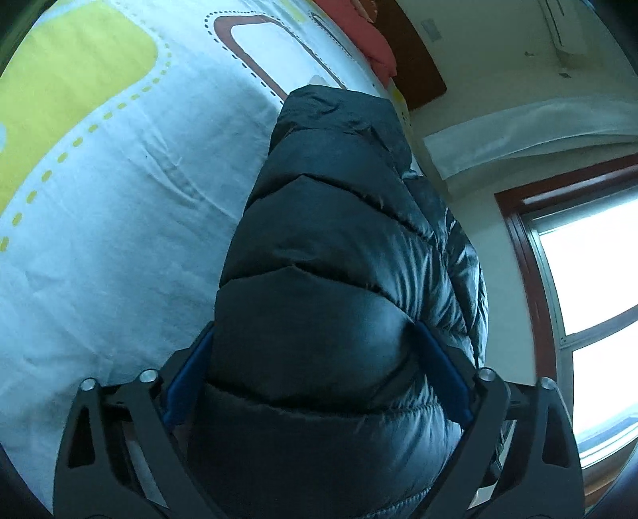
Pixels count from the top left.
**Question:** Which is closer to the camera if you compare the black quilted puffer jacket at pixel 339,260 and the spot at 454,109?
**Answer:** The black quilted puffer jacket at pixel 339,260

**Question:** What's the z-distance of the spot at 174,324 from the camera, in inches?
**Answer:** 3.9 in

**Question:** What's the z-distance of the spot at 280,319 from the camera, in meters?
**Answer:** 0.082 m

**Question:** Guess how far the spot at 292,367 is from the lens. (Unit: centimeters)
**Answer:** 7.5 cm

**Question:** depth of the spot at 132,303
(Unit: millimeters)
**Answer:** 84 mm

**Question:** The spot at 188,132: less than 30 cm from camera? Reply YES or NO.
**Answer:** YES

